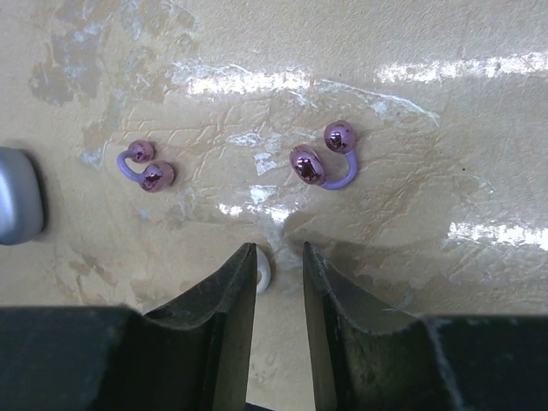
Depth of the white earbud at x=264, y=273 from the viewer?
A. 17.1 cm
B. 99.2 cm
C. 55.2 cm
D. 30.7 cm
A
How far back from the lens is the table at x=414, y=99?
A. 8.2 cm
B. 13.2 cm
B
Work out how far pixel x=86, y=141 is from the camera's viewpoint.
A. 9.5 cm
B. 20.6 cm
B
